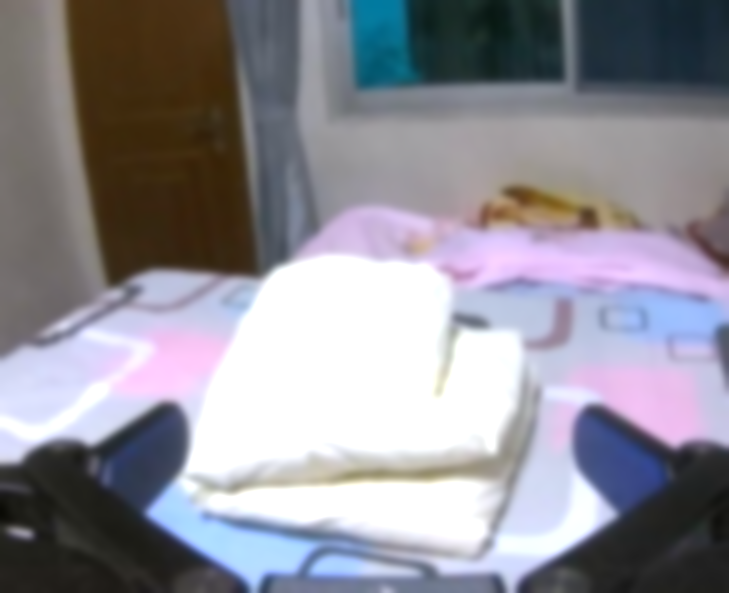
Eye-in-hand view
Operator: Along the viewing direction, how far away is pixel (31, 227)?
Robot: 233 centimetres
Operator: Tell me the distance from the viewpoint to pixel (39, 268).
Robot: 240 centimetres
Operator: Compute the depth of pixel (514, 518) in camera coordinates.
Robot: 45 centimetres
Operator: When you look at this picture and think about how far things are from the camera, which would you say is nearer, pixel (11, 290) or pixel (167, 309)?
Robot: pixel (167, 309)
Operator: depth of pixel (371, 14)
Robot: 208 centimetres
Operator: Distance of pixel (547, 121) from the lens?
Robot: 200 centimetres
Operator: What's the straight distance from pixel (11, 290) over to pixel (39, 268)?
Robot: 19 centimetres
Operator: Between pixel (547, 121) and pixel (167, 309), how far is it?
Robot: 158 centimetres
